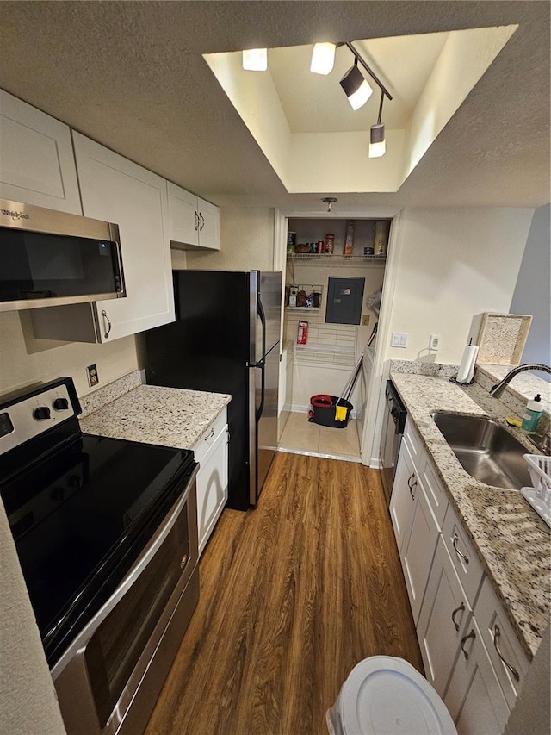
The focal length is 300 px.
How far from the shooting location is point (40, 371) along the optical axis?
1307 mm

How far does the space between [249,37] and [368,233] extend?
260 centimetres

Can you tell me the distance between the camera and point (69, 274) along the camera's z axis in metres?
0.93

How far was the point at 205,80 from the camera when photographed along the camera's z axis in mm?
831

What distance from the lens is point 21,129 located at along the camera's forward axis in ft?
2.98

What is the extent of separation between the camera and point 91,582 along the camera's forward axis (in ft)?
2.52

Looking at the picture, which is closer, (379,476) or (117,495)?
(117,495)

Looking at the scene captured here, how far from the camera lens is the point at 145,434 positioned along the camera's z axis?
1422mm

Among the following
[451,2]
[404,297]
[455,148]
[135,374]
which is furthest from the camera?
[404,297]

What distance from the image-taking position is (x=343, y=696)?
941 millimetres

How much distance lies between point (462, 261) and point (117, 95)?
2.20 meters

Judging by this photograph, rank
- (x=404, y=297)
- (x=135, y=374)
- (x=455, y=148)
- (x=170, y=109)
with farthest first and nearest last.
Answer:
(x=404, y=297)
(x=135, y=374)
(x=455, y=148)
(x=170, y=109)

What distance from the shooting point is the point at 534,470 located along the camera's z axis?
1097mm

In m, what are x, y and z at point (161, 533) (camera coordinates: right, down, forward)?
(-0.39, 0.57, 1.04)

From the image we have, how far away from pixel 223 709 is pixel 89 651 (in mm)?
818

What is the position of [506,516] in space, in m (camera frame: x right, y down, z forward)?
(0.77, 0.50, 1.01)

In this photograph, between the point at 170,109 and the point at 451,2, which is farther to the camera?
the point at 170,109

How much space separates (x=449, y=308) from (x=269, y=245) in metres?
1.45

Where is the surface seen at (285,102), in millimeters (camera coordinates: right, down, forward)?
(54, -1454, 1664)

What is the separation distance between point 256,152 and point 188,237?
0.76m

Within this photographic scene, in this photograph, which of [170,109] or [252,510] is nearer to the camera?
[170,109]

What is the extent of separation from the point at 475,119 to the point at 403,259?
1.32m

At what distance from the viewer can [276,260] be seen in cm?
240
